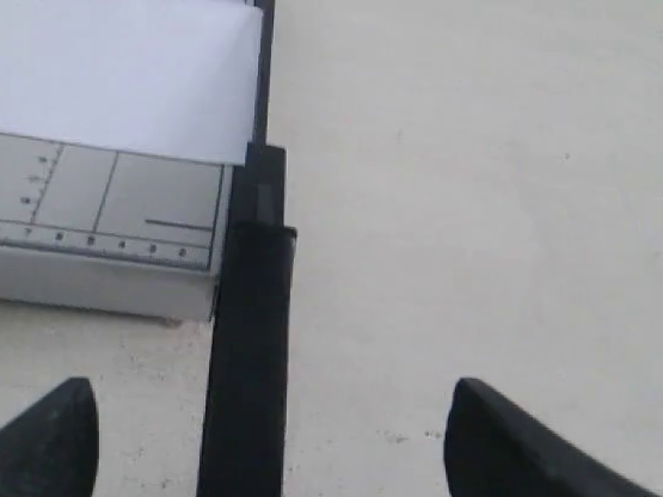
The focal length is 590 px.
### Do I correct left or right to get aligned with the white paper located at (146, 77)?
My answer: left.

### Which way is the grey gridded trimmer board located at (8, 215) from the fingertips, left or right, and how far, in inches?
Roughly 3.5 inches left for the grey gridded trimmer board located at (8, 215).

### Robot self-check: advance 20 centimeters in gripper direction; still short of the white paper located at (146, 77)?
No.

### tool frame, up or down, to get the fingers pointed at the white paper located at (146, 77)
To aim directly at the white paper located at (146, 77), the end effector must shift, in its own frame, up.

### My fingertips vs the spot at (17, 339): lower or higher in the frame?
The fingertips are lower in the frame.

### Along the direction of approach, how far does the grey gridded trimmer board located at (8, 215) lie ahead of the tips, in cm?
Roughly 9.1 centimeters.

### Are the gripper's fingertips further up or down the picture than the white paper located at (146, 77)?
In the picture, the gripper's fingertips appear further down.

